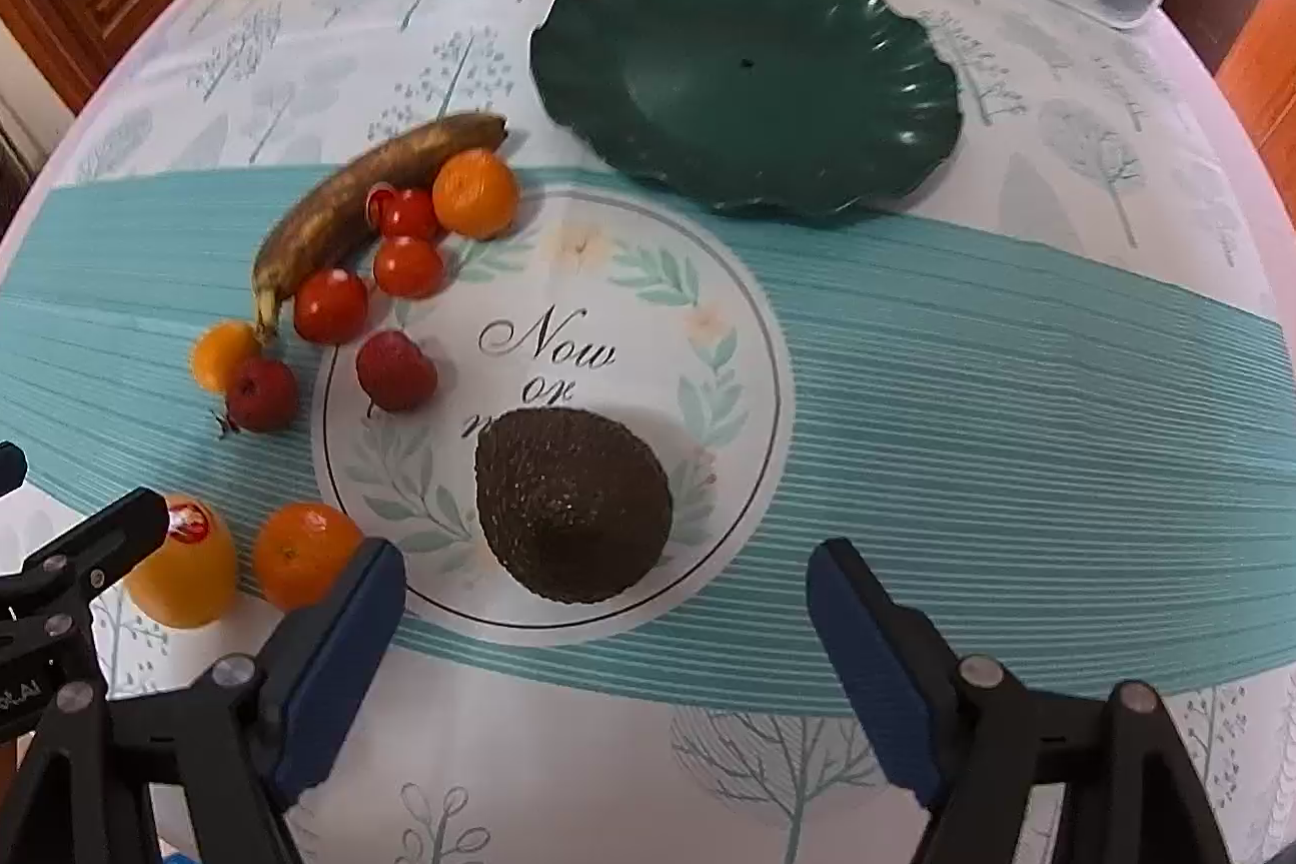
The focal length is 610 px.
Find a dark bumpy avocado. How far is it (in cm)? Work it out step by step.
Location: (572, 497)
Edges: (477, 505), (672, 505)
Size in the image = 672 - 477 = 195 px
Physical size ≈ 6.1 cm
Depth = focal length × physical size / size in the image = 610 × 6.1 / 195 = 19.1 cm
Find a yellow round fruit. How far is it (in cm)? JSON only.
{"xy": [183, 583], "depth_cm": 18.1}
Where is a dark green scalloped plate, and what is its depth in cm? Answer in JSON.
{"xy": [740, 81], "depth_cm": 30.4}
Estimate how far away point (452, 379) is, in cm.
25.1
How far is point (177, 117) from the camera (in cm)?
35.8
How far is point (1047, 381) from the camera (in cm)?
23.0
